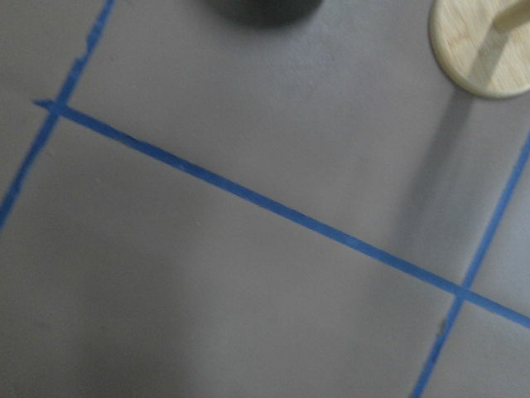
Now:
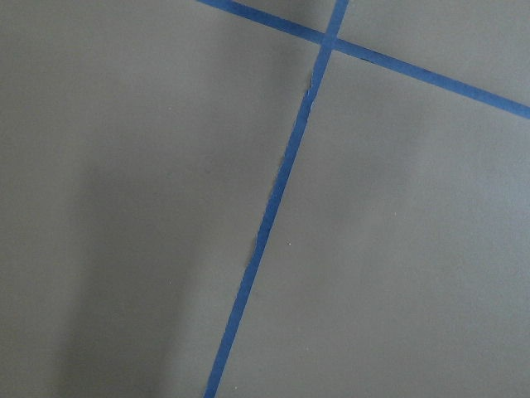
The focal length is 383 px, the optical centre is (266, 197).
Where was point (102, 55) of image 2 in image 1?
[263, 293]
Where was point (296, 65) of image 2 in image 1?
[434, 313]
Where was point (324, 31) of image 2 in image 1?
[458, 283]
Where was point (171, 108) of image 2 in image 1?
[320, 345]
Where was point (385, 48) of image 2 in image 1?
[509, 302]
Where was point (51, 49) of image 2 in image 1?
[217, 284]
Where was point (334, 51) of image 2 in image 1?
[467, 302]
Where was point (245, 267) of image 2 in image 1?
out of view
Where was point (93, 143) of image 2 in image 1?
[246, 374]
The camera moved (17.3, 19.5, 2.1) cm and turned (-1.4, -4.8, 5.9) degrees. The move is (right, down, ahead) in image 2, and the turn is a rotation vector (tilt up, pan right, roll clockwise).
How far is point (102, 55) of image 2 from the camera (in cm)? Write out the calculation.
Same point in image 1: (263, 293)
Lens distortion: small
With the camera's turn undone = (263, 293) rotated by (1.4, 4.8, -5.9) degrees = (304, 282)
Disparity in y = 282 - 55 = 227 px
Pixels from centre = 282 - 197 = 85 px
Depth = (focal length × move down - pixels from centre × move ahead) / disparity = (383 × 19.5 - 85 × 2.1) / 227 = (7468.5 - 178.5) / 227 = 7290 / 227 = 32.1 cm
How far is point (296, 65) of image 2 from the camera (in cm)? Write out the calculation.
Same point in image 1: (434, 313)
Lens distortion: small
With the camera's turn undone = (434, 313) rotated by (1.4, 4.8, -5.9) degrees = (484, 287)
Disparity in y = 287 - 65 = 222 px
Pixels from centre = 287 - 197 = 90 px
Depth = (focal length × move down - pixels from centre × move ahead) / disparity = (383 × 19.5 - 90 × 2.1) / 222 = (7468.5 - 189) / 222 = 7279.5 / 222 = 32.8 cm
